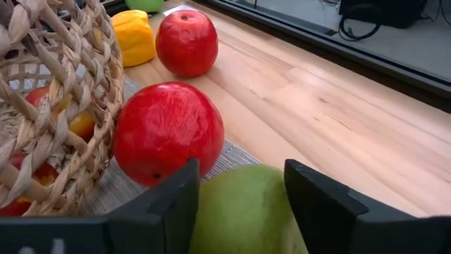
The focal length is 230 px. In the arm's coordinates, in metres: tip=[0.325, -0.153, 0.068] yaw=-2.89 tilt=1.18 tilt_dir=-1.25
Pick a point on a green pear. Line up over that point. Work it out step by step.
Green pear: pixel (242, 207)
Going straight down, the gripper lands at: (246, 170)
Gap right in the image ≈ -0.002 m
Gap up in the image ≈ -0.021 m
Image right, in the arm's axes = (cos(yaw), sin(yaw)) = (cos(-2.89), sin(-2.89)) = (-0.969, -0.249)
Image up, in the arm's axes = (-sin(yaw), cos(yaw)) = (0.249, -0.969)
Move = gap right × image right + gap up × image up = -0.002 × (-0.969, -0.249) + (-0.021) × (0.249, -0.969) = (-0.003, 0.021) m
Target = tip + move = (0.325, -0.153) + (-0.003, 0.021) = (0.322, -0.132) m
Distance to move = √((-0.003)² + 0.021²) = 0.021 m
Already lined up (within 0.02 m)? 0.021 ≥ 0.02, so no
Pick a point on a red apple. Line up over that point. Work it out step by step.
Red apple: pixel (168, 132)
Going straight down, the gripper lands at: (246, 170)
Gap right in the image ≈ -0.045 m
Gap up in the image ≈ 0.032 m
Image right, in the arm's axes = (cos(yaw), sin(yaw)) = (cos(-2.89), sin(-2.89)) = (-0.969, -0.249)
Image up, in the arm's axes = (-sin(yaw), cos(yaw)) = (0.249, -0.969)
Move = gap right × image right + gap up × image up = -0.045 × (-0.969, -0.249) + 0.032 × (0.249, -0.969) = (0.052, -0.020) m
Target = tip + move = (0.325, -0.153) + (0.052, -0.020) = (0.377, -0.173) m
Distance to move = √(0.052² + (-0.020)²) = 0.056 m
Already lined up (within 0.02 m)? 0.056 ≥ 0.02, so no
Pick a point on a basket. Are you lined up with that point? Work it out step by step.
Basket: pixel (57, 106)
Going straight down, the gripper lands at: (246, 170)
Gap right in the image ≈ -0.089 m
Gap up in the image ≈ 0.021 m
Image right, in the arm's axes = (cos(yaw), sin(yaw)) = (cos(-2.89), sin(-2.89)) = (-0.969, -0.249)
Image up, in the arm's axes = (-sin(yaw), cos(yaw)) = (0.249, -0.969)
Move = gap right × image right + gap up × image up = -0.089 × (-0.969, -0.249) + 0.021 × (0.249, -0.969) = (0.091, 0.002) m
Target = tip + move = (0.325, -0.153) + (0.091, 0.002) = (0.416, -0.151) m
Distance to move = √(0.091² + 0.002²) = 0.091 m
Lined up (within 0.02 m)? 0.091 ≥ 0.02, so no
